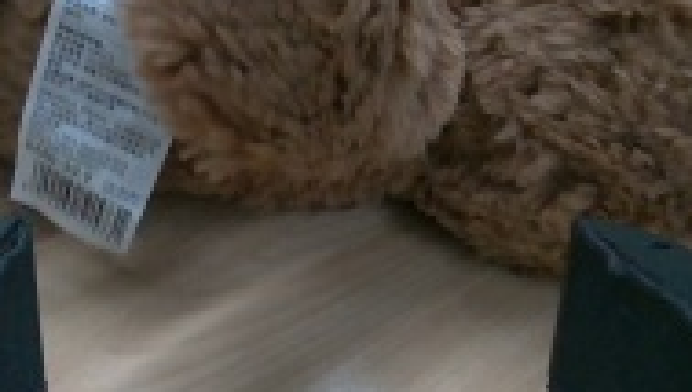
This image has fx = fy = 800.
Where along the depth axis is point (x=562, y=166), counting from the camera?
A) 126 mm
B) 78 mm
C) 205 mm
C
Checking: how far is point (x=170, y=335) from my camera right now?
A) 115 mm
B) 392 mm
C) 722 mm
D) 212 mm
D
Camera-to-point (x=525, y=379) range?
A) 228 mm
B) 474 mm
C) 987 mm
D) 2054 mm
A
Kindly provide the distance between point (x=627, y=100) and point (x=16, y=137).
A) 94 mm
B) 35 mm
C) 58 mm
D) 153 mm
D
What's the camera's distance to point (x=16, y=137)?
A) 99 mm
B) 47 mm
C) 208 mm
C
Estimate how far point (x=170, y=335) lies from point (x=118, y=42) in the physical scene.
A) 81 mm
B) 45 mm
A
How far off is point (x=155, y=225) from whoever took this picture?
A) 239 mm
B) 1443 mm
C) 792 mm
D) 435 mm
A
